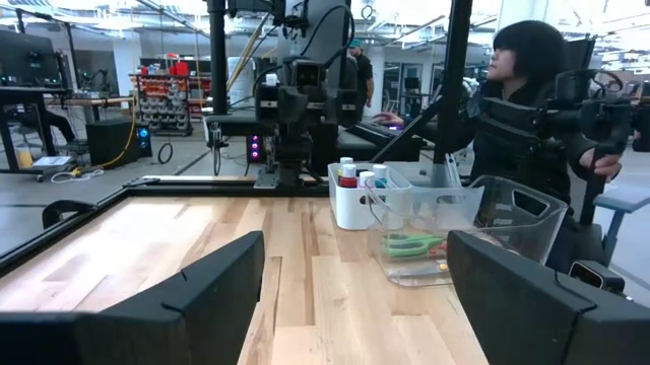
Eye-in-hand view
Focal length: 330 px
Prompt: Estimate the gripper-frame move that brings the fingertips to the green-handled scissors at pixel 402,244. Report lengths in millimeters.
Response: Right: 108 mm; down: 214 mm; forward: 366 mm

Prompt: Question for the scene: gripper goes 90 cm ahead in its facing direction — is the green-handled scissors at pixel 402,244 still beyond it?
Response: No

